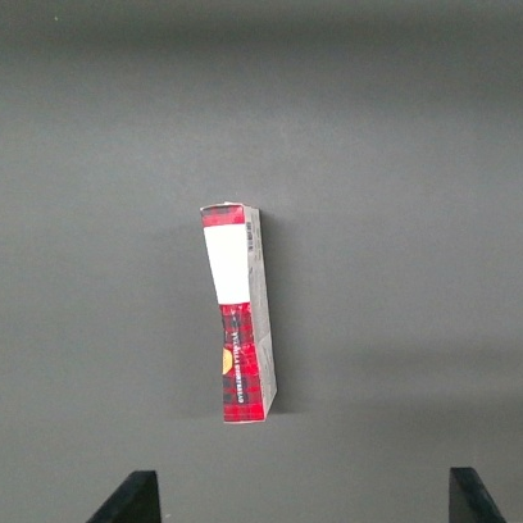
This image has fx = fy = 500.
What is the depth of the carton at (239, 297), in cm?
48.9
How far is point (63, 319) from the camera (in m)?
0.53
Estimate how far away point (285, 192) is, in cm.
50.8
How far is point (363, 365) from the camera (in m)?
0.55
